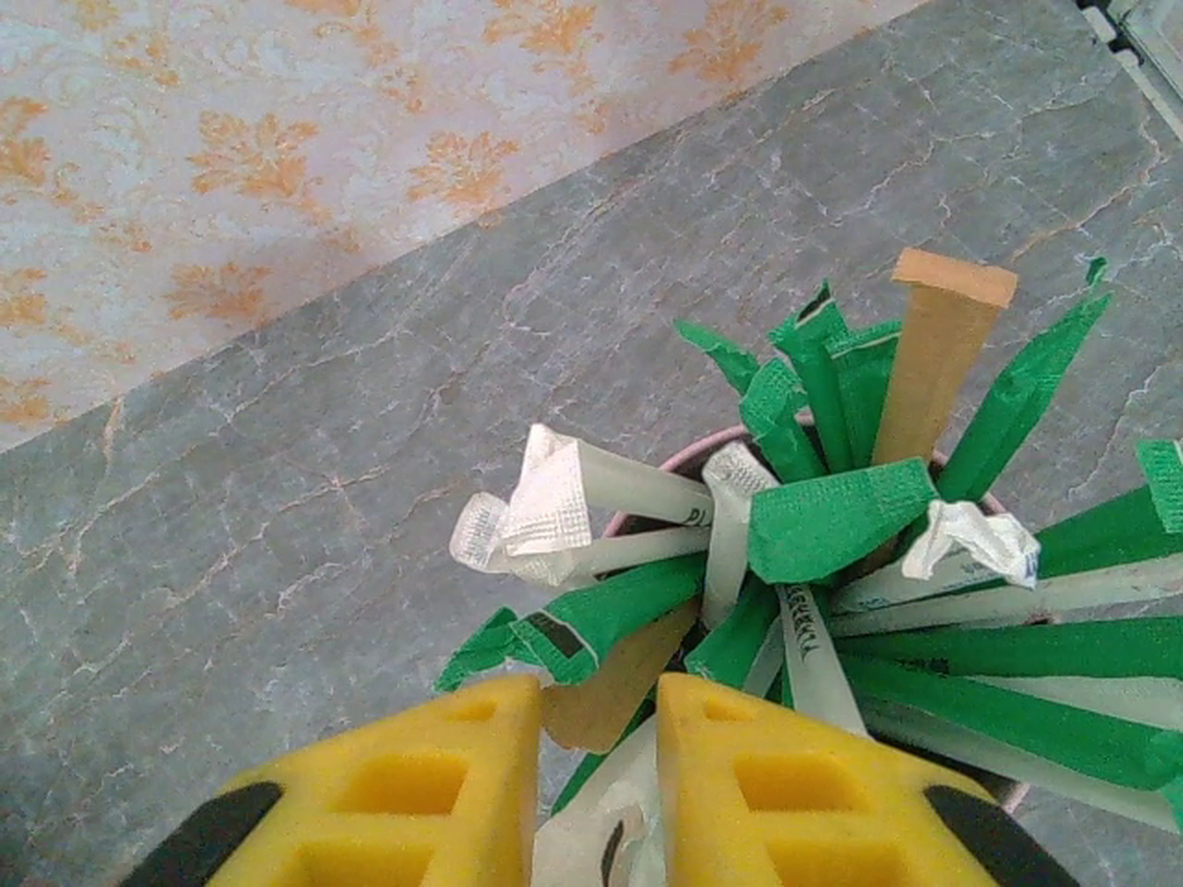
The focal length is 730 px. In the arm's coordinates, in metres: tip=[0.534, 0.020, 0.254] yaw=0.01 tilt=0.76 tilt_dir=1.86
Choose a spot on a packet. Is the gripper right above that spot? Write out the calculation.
Packet: at (596, 841)
Going straight down, the gripper lands at: (738, 658)
Gap right in the image ≈ -0.003 m
Gap up in the image ≈ -0.019 m
Image right, in the arm's axes = (cos(yaw), sin(yaw)) = (cos(0.01), sin(0.01)) = (1.000, 0.010)
Image up, in the arm's axes = (-sin(yaw), cos(yaw)) = (-0.010, 1.000)
Move = gap right · image right + gap up · image up = -0.003 · (1.000, 0.010) + (-0.019) · (-0.010, 1.000) = (-0.003, -0.019) m
Goal = tip + move = (0.534, 0.020) + (-0.003, -0.019) = (0.531, 0.001) m
Length of the move = √((-0.003)² + (-0.019)²) = 0.019 m
Lined up (within 0.02 m)? 0.019 < 0.02, so yes
